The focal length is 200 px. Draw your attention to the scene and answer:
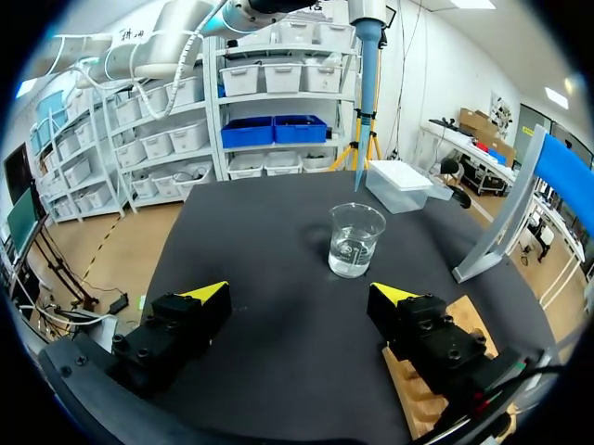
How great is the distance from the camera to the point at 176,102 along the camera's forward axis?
1.17 meters

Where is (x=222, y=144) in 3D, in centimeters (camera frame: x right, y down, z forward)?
(-64.7, -59.6, 144.4)

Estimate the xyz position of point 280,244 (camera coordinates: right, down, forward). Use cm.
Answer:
(-3.1, 4.3, 30.3)

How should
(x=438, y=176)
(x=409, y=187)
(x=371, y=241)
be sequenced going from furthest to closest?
(x=438, y=176) → (x=409, y=187) → (x=371, y=241)

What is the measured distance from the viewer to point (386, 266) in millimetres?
263

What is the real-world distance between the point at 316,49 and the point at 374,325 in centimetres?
165.4

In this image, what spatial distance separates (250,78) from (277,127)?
452mm

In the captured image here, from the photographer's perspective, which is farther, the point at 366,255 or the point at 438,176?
the point at 438,176

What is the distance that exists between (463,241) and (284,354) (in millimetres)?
382

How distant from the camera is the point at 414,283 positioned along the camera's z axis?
0.771 ft

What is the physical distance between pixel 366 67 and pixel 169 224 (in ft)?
6.11

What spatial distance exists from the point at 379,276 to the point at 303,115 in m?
1.95

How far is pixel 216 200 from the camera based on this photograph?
0.40 m

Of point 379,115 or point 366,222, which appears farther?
point 379,115

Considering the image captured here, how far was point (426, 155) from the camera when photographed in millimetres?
2297

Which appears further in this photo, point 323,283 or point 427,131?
point 427,131

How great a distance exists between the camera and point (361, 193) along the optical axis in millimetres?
428

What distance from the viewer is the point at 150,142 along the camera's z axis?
4.169 ft

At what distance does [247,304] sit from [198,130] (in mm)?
1642

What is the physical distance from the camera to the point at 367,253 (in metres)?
0.22

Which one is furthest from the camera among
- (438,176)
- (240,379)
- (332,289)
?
(438,176)

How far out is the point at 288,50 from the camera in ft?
3.78

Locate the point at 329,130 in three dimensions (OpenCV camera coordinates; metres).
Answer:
(0.246, -0.756, 1.589)
